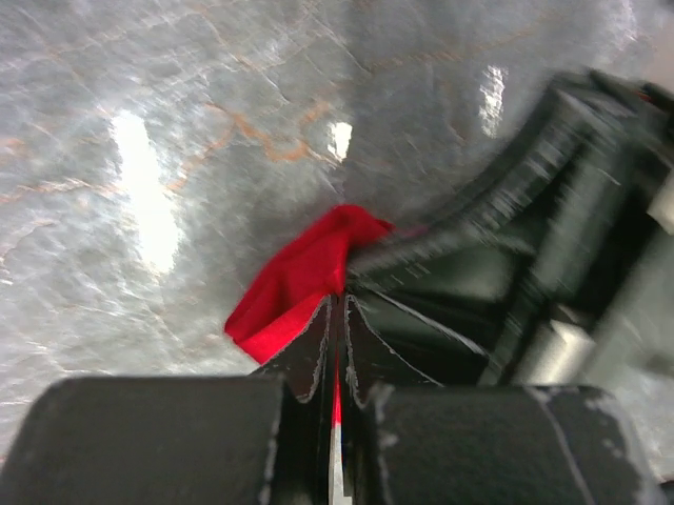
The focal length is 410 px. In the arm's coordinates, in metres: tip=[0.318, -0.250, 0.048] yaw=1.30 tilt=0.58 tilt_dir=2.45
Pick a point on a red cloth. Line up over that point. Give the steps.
Red cloth: pixel (308, 270)
Going straight down, the gripper lands at: (317, 267)
Gap right in the image ≈ -0.008 m
Gap up in the image ≈ 0.008 m
Image right, in the arm's axes = (cos(yaw), sin(yaw)) = (cos(1.30), sin(1.30)) = (0.267, 0.964)
Image up, in the arm's axes = (-sin(yaw), cos(yaw)) = (-0.964, 0.267)
Move = gap right · image right + gap up · image up = -0.008 · (0.267, 0.964) + 0.008 · (-0.964, 0.267) = (-0.010, -0.006) m
Target = tip + move = (0.318, -0.250) + (-0.010, -0.006) = (0.308, -0.256) m
Length of the move = √((-0.010)² + (-0.006)²) = 0.012 m
Lined up to begin with (within 0.02 m)? 0.012 < 0.02, so yes
